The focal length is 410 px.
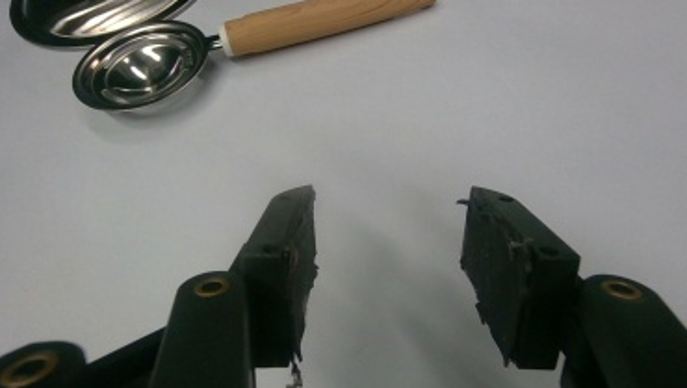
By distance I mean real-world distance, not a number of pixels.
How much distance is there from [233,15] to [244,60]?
46mm

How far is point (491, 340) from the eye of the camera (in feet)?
0.47

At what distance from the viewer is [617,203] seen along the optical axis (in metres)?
0.16

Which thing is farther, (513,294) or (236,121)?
(236,121)

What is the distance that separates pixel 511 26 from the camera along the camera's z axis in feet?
0.73

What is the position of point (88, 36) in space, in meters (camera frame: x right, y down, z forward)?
(-0.162, -0.100, 0.259)

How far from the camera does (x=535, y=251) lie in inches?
2.81

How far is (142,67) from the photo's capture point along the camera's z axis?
22.5cm

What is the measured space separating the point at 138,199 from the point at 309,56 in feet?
0.38

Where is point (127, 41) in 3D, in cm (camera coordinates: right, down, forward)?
(-12.3, -8.7, 23.3)

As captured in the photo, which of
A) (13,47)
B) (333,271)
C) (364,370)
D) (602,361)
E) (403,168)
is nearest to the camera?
(602,361)

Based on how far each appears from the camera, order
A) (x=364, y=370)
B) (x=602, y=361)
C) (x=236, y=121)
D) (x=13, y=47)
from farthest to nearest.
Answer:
(x=13, y=47) → (x=236, y=121) → (x=364, y=370) → (x=602, y=361)

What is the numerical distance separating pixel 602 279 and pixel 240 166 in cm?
15.9

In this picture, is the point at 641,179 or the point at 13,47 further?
the point at 13,47

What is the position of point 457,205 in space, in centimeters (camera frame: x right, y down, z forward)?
(4.9, 0.5, 17.1)

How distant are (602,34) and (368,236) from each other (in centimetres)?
16.9

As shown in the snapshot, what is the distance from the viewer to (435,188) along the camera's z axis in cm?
17.7

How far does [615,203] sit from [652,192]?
17 millimetres

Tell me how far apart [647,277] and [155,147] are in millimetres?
224

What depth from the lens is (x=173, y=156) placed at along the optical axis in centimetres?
20.2

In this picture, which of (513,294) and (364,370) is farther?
(364,370)

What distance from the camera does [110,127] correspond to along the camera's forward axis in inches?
8.56

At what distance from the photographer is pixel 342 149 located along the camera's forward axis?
193mm
